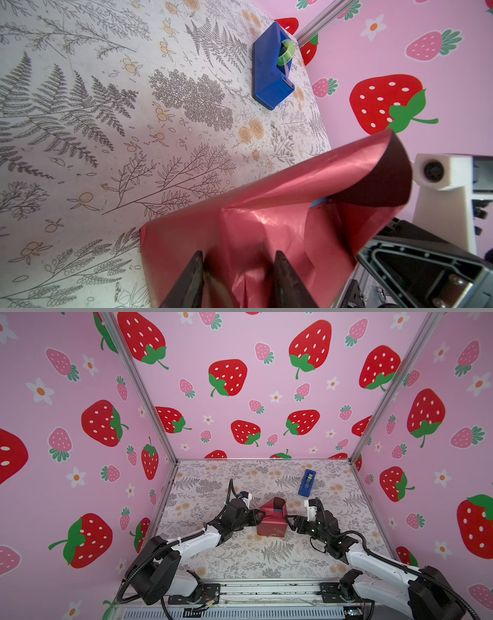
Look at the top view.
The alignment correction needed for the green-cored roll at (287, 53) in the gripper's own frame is 10.3 centimeters right and 11.5 centimeters up.
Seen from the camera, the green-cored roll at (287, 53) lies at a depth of 34.8 centimeters.
